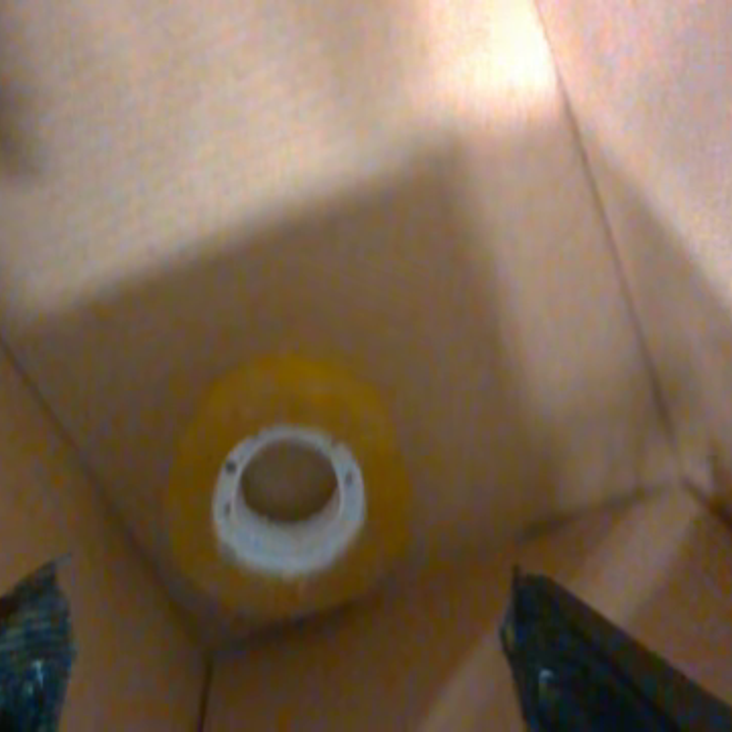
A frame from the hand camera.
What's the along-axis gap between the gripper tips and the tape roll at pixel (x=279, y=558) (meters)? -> Around 0.057 meters forward.
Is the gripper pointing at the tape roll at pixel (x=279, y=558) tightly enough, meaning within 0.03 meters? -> No.
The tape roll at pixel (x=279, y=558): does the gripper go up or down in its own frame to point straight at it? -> It's down in the gripper's frame.
